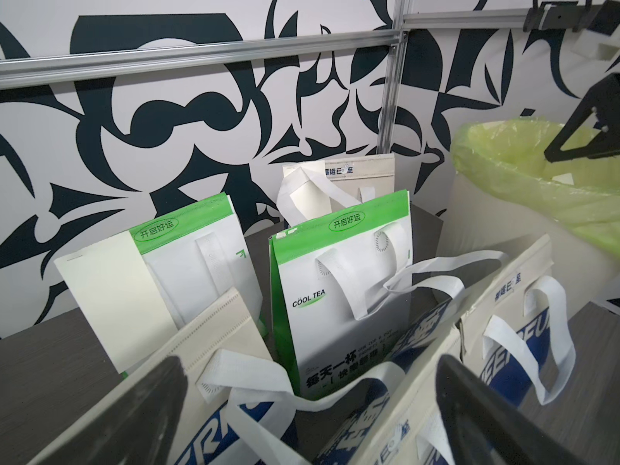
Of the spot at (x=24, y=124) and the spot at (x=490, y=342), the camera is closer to the spot at (x=490, y=342).
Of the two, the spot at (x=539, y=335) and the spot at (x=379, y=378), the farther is the spot at (x=539, y=335).
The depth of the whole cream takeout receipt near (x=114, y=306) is 285 millimetres.
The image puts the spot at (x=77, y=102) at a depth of 412 millimetres.
